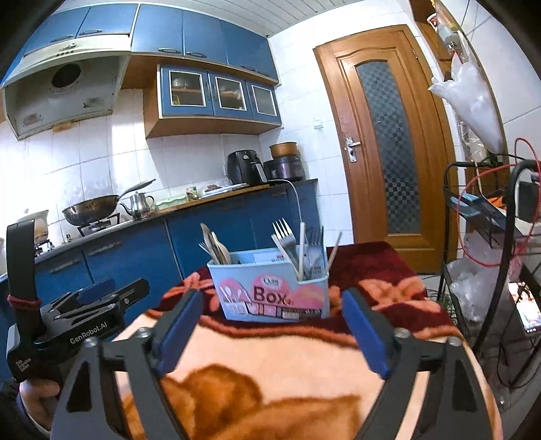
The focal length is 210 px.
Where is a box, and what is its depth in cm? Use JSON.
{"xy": [260, 287], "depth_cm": 30.7}
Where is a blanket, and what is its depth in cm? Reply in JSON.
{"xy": [247, 381], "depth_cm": 20.3}
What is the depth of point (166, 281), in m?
0.788
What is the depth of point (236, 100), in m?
1.260
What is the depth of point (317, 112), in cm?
142.5
